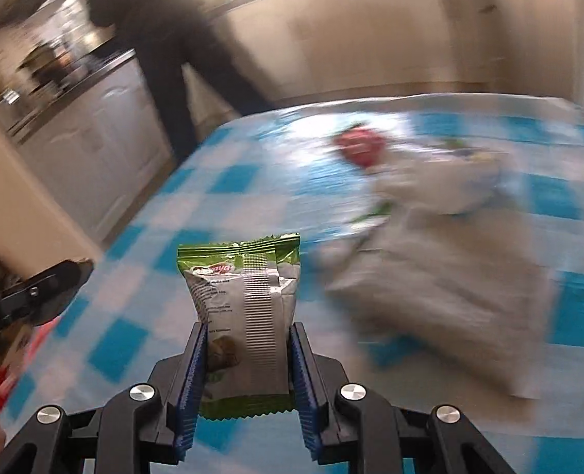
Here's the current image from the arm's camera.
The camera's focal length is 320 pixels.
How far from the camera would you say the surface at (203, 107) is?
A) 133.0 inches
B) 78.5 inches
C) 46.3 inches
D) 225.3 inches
B)
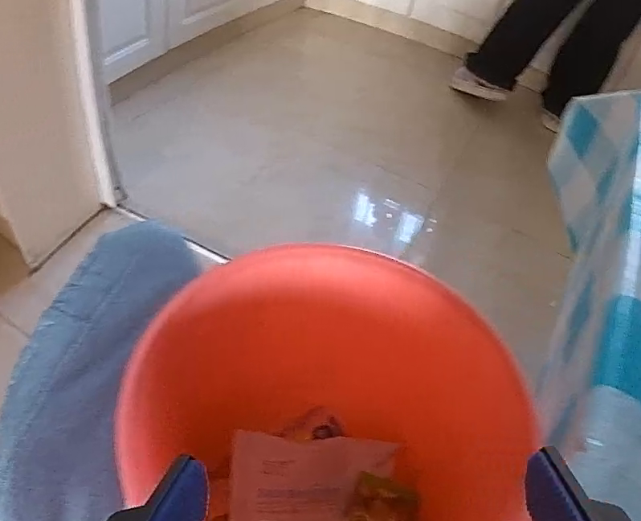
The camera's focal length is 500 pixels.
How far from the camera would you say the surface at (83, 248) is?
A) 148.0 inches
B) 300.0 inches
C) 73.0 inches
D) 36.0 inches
D)
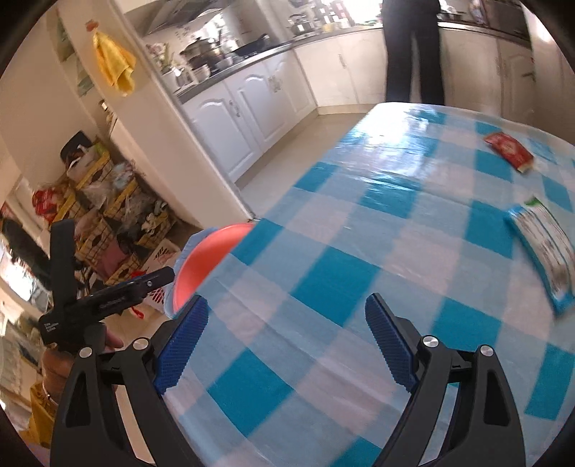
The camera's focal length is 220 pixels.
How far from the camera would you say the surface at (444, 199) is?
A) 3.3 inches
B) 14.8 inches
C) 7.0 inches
C)
